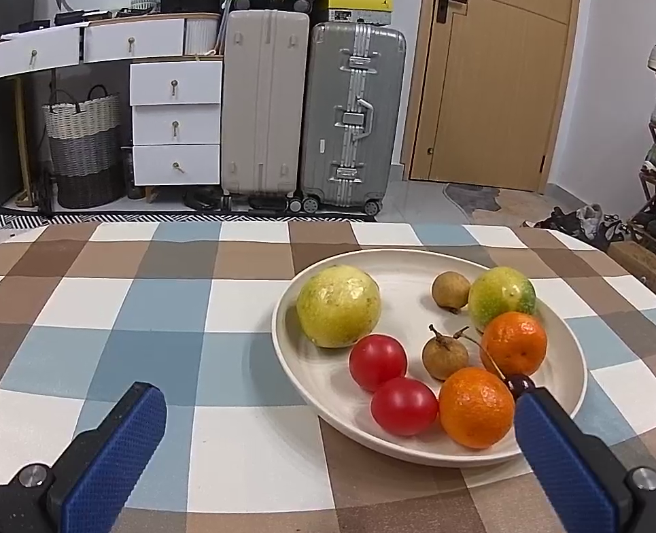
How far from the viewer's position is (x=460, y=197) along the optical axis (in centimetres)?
199.6

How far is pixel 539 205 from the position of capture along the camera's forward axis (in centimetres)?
206.4

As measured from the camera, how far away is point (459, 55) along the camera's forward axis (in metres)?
1.83

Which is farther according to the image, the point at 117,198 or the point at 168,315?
the point at 117,198

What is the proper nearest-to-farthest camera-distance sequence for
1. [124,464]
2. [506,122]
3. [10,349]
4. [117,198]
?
[124,464] < [10,349] < [117,198] < [506,122]

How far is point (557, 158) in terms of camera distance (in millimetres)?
2169

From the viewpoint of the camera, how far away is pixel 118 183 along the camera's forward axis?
1.56 m

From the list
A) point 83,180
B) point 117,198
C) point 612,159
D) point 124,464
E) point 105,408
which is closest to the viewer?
point 124,464

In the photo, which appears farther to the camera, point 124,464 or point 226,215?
point 226,215

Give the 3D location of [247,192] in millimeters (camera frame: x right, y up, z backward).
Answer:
(-310, 285, -1564)

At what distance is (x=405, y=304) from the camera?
0.30 meters

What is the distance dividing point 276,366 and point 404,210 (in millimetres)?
1590

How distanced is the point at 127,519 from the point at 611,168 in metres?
2.31

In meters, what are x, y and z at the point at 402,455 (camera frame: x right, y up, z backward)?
(0.032, -0.082, -0.165)

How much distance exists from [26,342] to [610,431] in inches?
14.95

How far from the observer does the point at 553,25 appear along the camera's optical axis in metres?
1.77

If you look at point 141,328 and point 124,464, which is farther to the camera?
point 141,328

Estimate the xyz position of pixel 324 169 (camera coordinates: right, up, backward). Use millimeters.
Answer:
(-14, 362, -1535)

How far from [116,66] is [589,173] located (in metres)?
2.48

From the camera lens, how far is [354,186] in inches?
61.80

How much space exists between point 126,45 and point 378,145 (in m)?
1.01

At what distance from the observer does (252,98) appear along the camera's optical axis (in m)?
1.39

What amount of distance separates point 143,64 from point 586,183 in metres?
2.21
